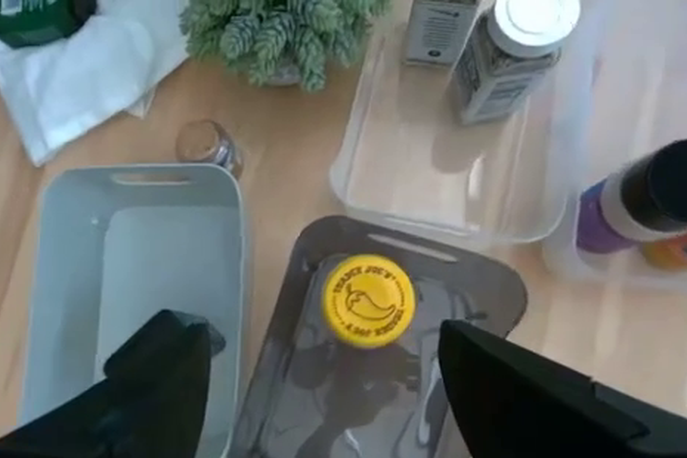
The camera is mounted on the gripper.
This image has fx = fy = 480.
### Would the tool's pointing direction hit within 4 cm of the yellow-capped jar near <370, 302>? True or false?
False.

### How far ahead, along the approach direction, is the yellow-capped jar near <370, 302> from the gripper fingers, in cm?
13.6 cm.

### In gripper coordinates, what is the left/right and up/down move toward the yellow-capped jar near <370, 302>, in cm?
4.0 cm right; 5.2 cm down.

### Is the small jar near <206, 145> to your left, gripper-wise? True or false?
True.

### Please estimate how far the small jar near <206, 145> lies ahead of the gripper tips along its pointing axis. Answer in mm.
254 mm.

